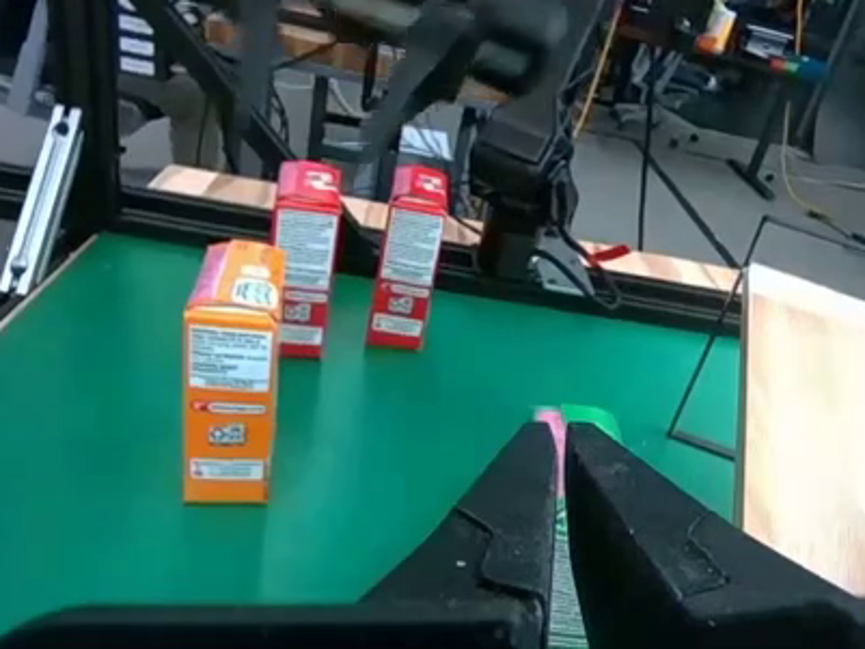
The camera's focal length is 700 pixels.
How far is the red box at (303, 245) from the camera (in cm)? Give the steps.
True size ≈ 13.5 cm
Endpoints: (289, 354), (314, 162)
Size in the image = √((314 - 289)² + (354 - 162)²) = 194 px
Distance from the camera = focal length · true size / size in the image = 700 · 13.5 / 194 = 48.7 cm
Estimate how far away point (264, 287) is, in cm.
34.0
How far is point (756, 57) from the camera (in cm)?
407.5
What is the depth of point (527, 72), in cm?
33.9
